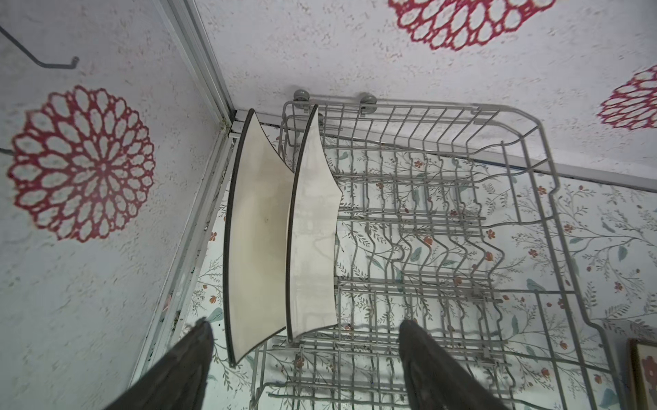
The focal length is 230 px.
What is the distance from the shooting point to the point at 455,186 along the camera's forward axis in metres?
0.438

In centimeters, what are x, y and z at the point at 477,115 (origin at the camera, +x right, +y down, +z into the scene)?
(29.2, -14.2, 39.8)

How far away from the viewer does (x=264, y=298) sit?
0.249 metres

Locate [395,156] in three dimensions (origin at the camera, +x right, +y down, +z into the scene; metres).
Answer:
(0.174, -0.089, 0.465)

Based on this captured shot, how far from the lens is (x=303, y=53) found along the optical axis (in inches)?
15.07

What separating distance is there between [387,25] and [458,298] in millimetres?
408

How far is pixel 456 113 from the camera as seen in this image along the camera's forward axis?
1.374 ft

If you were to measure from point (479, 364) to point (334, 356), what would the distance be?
0.222m

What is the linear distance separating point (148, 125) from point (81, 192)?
4.95 inches

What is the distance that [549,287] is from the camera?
391 millimetres

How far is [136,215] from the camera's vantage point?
34.7 cm

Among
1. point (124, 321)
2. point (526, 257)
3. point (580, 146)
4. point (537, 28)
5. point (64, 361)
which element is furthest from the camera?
point (580, 146)

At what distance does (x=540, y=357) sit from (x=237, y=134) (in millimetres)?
652

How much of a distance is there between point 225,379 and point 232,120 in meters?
0.465

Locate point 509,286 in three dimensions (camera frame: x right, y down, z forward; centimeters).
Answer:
(34.2, 13.4, 39.1)

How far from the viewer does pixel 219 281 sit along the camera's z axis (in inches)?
15.49

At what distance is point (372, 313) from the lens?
14.67 inches

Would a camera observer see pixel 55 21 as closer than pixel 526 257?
Yes

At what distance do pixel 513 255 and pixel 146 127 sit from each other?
2.082 ft

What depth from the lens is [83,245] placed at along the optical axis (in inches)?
10.82

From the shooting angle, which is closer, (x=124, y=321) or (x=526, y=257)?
(x=124, y=321)

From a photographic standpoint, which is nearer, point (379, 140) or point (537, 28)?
point (537, 28)

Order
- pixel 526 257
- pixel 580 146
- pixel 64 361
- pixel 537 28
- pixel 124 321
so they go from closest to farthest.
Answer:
1. pixel 64 361
2. pixel 537 28
3. pixel 124 321
4. pixel 526 257
5. pixel 580 146
